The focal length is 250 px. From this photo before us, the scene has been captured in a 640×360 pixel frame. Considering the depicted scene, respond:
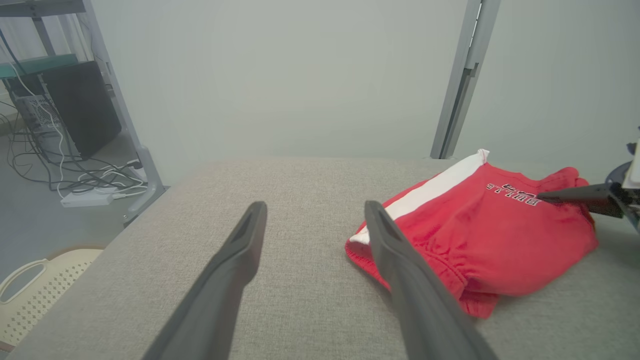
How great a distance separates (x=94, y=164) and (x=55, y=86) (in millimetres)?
429

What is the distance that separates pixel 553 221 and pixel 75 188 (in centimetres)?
159.6

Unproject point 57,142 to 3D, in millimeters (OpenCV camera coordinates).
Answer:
(-1224, -145, 1099)

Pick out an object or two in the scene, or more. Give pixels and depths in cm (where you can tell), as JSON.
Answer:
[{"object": "garment", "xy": [480, 235], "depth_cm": 21.5}, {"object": "basket", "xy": [30, 289]}]

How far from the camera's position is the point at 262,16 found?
1.914ft

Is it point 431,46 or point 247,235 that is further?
point 431,46

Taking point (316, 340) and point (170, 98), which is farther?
point (170, 98)

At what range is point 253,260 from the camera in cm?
7.8

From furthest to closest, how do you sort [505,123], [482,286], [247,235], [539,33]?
1. [505,123]
2. [539,33]
3. [482,286]
4. [247,235]

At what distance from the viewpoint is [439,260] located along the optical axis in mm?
171

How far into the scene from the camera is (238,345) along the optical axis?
176 mm

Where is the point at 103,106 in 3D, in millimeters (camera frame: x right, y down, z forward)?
(-1299, -403, 1449)

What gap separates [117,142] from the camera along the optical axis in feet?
5.124

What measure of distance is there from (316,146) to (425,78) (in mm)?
345

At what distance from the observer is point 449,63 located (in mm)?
601

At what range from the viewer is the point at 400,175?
379 mm

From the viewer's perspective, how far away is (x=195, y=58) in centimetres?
64.4

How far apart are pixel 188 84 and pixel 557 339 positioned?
0.833 m
